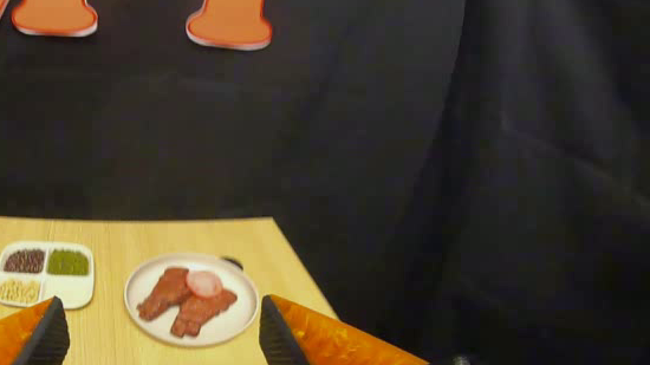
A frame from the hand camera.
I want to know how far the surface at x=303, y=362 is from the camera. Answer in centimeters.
About 10.5 centimeters
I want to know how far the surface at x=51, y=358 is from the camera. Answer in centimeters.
About 9.4 centimeters
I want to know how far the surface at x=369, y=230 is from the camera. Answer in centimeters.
About 97.4 centimeters
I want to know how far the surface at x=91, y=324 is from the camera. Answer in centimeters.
About 42.2 centimeters
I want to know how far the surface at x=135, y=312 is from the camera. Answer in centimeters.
About 45.5 centimeters
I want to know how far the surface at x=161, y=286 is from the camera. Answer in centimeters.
About 51.3 centimeters
